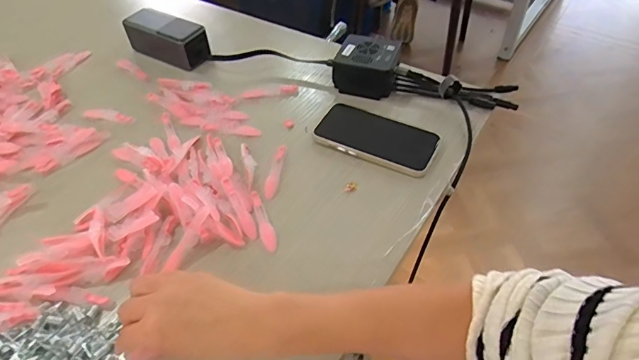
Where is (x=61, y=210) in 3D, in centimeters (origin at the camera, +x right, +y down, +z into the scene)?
(-28.5, 3.4, 50.0)

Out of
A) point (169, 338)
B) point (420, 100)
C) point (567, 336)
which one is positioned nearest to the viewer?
point (567, 336)

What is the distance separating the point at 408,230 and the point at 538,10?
2015 mm

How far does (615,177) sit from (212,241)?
1.470 m

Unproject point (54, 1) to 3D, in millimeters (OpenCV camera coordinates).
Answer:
(-569, -382, 968)

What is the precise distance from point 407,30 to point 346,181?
4.972 ft

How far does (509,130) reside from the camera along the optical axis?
157.0 centimetres

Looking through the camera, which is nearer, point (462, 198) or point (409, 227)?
point (409, 227)

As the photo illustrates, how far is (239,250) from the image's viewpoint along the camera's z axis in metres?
0.451

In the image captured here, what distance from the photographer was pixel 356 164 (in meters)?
0.522

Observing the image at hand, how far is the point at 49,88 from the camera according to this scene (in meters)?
0.628

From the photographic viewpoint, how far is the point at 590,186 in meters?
1.448

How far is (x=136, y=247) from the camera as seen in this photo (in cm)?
45.6

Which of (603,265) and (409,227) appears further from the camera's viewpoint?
(603,265)

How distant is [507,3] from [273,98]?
6.316 ft

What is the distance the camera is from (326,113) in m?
0.576

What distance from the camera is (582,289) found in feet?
0.968

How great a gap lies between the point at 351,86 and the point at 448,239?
0.834m

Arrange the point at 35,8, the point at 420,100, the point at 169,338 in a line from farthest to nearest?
1. the point at 35,8
2. the point at 420,100
3. the point at 169,338

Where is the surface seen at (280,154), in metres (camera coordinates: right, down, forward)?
(-0.046, -0.029, 0.529)

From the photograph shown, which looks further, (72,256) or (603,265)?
(603,265)

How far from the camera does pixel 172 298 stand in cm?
34.1

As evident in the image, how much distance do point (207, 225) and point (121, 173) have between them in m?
0.147
